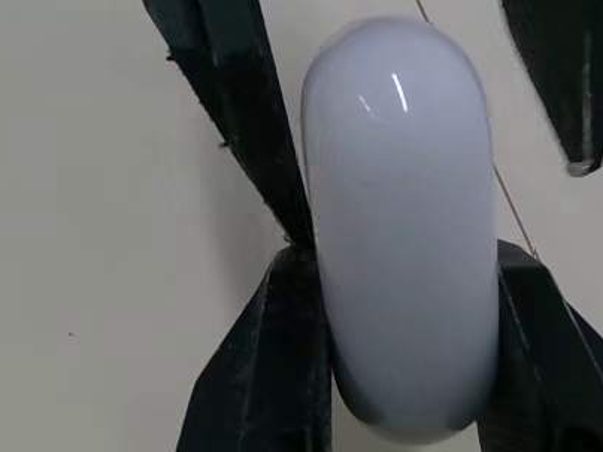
<question>For this image, determine the depth of the earbud case at (400,175).
[A] 39 mm
[B] 62 mm
[C] 99 mm
[D] 157 mm</question>
<answer>[B]</answer>
<question>How far off is the spot at (247,66) from whoever took this picture?
[A] 80 mm
[B] 382 mm
[C] 836 mm
[D] 175 mm</question>
<answer>[A]</answer>
<question>So how far away from us is the spot at (414,388) in this picture?
[A] 67 mm
[B] 103 mm
[C] 43 mm
[D] 28 mm</question>
<answer>[A]</answer>
<question>How far is the spot at (384,266) from the earbud case at (400,175)?</question>
<answer>10 mm.</answer>
<question>Let me know the depth of the spot at (384,266).
[A] 64 mm
[B] 36 mm</question>
<answer>[A]</answer>
<question>How far is the spot at (517,252) to the spot at (217,409)?
[A] 23 mm
[B] 83 mm
[C] 43 mm
[D] 157 mm</question>
<answer>[C]</answer>
<question>From where this photo was taken, how far away is the spot at (367,282)?
[A] 131 mm
[B] 66 mm</question>
<answer>[B]</answer>
